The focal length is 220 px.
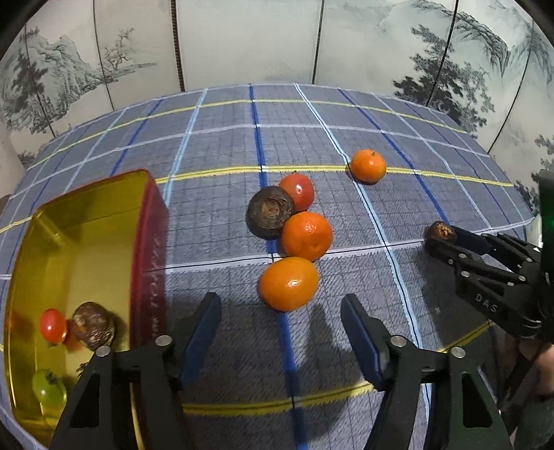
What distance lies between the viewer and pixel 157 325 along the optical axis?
119 mm

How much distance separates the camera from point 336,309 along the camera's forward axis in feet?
0.49

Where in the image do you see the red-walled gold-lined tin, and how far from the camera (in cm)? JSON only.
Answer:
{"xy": [150, 246], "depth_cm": 13.8}

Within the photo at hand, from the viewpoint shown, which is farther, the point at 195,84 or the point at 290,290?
the point at 195,84

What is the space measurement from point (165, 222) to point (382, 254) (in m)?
0.20

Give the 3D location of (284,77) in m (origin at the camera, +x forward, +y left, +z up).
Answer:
(0.704, -0.025, 0.561)

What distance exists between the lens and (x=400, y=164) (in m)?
0.27

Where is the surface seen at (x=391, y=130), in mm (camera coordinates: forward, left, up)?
(335, -204, 174)

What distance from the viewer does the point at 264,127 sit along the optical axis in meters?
0.30

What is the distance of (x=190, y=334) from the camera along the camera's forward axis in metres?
0.07

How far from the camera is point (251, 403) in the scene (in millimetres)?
106

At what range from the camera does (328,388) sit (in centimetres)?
11.4

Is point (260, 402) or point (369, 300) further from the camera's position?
point (369, 300)

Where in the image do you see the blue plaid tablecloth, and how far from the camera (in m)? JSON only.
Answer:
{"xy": [214, 145], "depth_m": 0.268}

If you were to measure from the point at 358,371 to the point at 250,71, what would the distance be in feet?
2.88

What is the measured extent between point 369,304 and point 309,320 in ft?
0.16

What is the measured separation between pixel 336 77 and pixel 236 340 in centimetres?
89.8

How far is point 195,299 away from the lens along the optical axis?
14.9cm

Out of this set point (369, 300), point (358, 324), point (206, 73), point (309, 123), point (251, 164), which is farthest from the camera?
point (206, 73)
